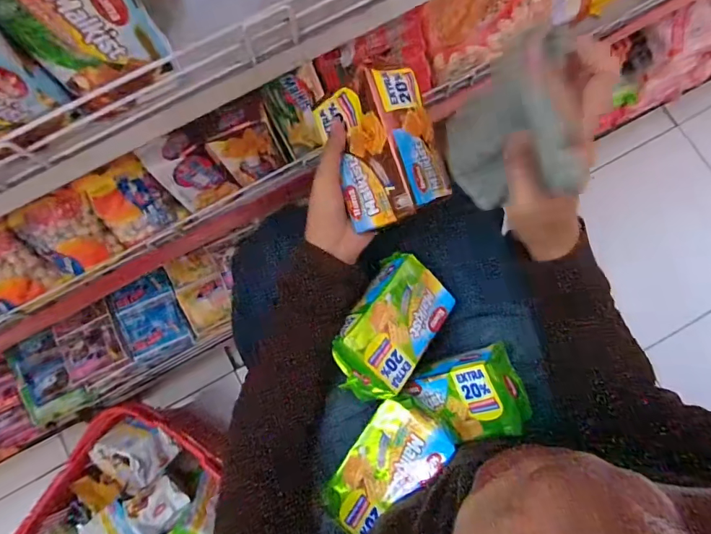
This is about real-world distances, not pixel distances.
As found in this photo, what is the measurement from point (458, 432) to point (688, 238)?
3.575 feet

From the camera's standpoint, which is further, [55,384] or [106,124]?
[55,384]

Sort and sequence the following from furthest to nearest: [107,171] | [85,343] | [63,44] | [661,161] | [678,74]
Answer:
1. [661,161]
2. [678,74]
3. [85,343]
4. [107,171]
5. [63,44]

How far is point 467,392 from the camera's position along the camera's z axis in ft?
1.383

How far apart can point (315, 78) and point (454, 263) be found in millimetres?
278

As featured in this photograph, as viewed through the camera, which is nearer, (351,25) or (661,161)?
(351,25)

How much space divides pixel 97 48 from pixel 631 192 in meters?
1.353

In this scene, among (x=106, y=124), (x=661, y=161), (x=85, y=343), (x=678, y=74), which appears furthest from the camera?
(x=661, y=161)

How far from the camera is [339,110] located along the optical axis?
372 millimetres

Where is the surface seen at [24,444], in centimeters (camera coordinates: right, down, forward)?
(-61.5, 33.0, 79.8)

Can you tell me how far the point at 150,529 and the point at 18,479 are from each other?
0.756m

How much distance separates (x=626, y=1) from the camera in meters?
0.638

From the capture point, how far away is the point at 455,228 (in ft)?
1.587

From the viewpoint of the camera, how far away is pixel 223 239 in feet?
2.522

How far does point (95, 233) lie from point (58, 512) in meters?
0.582

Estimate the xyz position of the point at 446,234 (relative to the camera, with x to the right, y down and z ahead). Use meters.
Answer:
(0.105, -0.037, 0.491)

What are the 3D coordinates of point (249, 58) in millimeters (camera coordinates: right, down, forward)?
(-89, -176, 363)

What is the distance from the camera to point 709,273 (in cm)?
112.9

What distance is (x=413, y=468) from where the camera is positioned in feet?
1.284

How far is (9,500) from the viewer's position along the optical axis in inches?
44.14

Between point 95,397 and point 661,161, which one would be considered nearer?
point 95,397

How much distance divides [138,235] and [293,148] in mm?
231

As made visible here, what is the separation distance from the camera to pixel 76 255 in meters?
0.538
